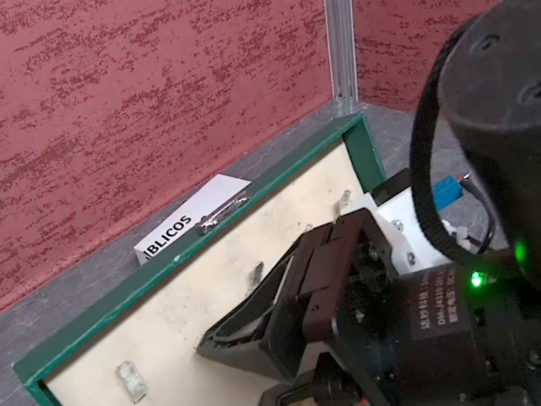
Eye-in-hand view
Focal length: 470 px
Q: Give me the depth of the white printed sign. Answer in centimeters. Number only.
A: 59.8
